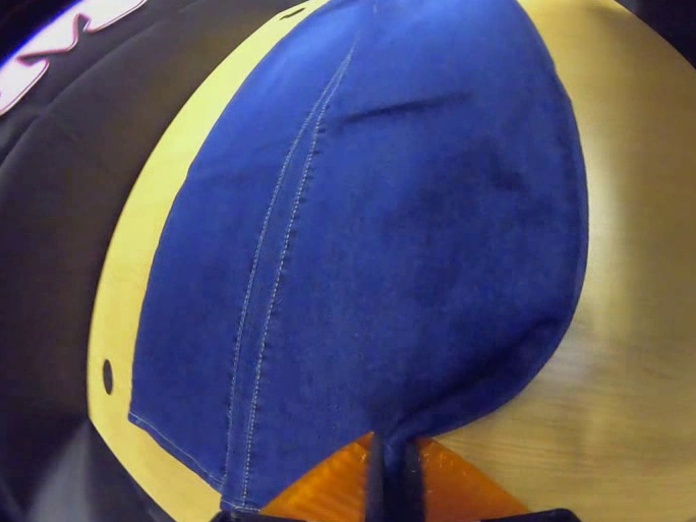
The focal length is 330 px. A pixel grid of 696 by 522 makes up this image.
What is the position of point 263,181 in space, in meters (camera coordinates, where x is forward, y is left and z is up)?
(0.239, 0.066, 0.070)

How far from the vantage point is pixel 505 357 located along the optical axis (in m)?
0.12

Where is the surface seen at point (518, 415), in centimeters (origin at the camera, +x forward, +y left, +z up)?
(11.0, -7.1, -7.4)

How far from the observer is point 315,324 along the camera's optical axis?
0.17 metres

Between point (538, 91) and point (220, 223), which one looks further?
point (220, 223)

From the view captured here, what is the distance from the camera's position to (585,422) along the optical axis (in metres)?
0.09

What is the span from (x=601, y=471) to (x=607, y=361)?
0.194 ft

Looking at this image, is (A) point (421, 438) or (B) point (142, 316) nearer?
(A) point (421, 438)

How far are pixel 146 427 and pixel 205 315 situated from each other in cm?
15.0

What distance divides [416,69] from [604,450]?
0.951 feet

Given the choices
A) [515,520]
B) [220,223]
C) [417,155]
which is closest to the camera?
[515,520]

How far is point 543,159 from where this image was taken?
141 mm

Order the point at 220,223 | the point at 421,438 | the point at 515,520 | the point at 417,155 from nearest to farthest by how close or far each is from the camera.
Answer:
the point at 515,520 → the point at 421,438 → the point at 417,155 → the point at 220,223

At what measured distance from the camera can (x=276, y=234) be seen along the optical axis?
0.693 ft

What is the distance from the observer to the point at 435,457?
0.10m

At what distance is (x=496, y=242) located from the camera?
0.14 metres

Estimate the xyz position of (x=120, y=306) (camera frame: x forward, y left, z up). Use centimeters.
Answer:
(32.4, 28.1, -5.1)

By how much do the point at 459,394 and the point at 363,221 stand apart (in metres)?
0.11

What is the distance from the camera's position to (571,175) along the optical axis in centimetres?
13.2

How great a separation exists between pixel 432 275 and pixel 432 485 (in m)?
0.10

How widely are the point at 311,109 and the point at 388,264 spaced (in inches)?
6.86

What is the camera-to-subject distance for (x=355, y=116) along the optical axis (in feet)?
0.70

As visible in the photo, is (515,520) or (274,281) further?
(274,281)
